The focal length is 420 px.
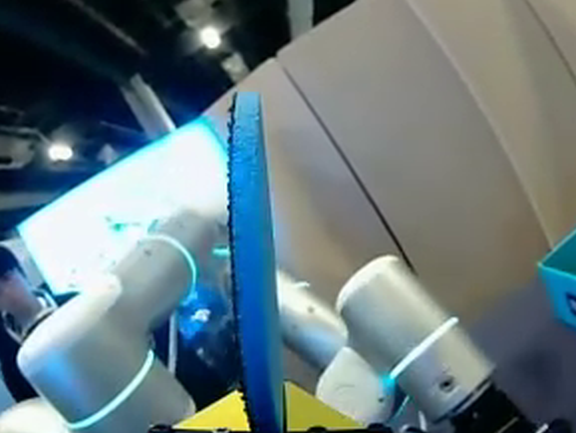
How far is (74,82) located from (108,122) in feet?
2.758

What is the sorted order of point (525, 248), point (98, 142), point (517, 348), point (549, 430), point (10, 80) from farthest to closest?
point (98, 142)
point (10, 80)
point (525, 248)
point (517, 348)
point (549, 430)

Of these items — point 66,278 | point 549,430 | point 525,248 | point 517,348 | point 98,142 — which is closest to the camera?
point 549,430

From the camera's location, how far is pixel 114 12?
4.307m

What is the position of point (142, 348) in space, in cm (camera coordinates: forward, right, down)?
(39.1, -14.6, 13.2)

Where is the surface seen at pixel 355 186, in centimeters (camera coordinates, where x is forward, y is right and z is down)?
(198.8, 32.4, -14.4)

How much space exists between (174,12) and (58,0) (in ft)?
5.381

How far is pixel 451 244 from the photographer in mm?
1922

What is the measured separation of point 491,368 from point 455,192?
160.8 cm

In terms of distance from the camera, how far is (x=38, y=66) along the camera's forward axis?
425.9 centimetres

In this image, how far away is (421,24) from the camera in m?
1.747

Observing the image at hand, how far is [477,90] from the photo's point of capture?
5.713 ft

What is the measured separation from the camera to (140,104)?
5487 mm

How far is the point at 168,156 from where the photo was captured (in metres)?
1.866

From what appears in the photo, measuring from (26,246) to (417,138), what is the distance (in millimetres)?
1848

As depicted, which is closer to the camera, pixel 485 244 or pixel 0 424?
pixel 0 424

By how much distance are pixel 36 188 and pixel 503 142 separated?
5.774 m

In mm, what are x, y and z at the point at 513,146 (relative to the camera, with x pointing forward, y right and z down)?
(1762, 1062, -335)

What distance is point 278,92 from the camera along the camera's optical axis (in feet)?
6.515

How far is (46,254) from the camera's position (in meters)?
1.638

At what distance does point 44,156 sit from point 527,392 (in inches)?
243.84

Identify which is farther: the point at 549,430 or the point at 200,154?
the point at 200,154
